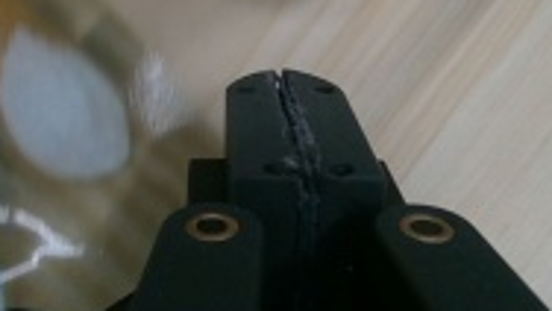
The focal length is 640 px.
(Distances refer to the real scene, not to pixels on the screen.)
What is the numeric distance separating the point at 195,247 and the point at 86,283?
1.36 inches

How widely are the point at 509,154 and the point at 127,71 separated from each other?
0.078 metres

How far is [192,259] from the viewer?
0.067 metres

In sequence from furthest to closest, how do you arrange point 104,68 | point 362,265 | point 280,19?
point 280,19 > point 104,68 > point 362,265

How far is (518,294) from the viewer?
2.51 inches

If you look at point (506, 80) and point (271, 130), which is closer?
point (271, 130)

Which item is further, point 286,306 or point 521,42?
point 521,42

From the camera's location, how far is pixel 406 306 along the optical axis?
2.59 inches

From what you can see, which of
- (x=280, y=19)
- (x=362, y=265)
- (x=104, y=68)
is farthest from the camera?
(x=280, y=19)

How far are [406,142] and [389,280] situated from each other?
66mm

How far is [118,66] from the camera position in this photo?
11.1 centimetres

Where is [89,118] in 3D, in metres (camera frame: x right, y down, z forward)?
(-0.031, -0.006, 0.103)

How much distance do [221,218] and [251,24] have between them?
0.234 ft

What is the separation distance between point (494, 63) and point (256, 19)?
5.2 cm

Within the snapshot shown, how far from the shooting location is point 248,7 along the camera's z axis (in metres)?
0.137

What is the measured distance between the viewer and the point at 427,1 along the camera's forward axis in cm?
14.2

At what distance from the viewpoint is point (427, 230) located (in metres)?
0.076

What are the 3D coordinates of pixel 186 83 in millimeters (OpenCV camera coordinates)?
(-19, -15, 130)

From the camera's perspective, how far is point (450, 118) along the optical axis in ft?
0.441

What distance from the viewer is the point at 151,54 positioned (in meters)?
0.131

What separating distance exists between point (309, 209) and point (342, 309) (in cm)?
1.4

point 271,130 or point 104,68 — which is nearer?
point 271,130

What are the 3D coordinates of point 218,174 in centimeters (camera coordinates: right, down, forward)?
(-0.8, 0.3, 9.0)
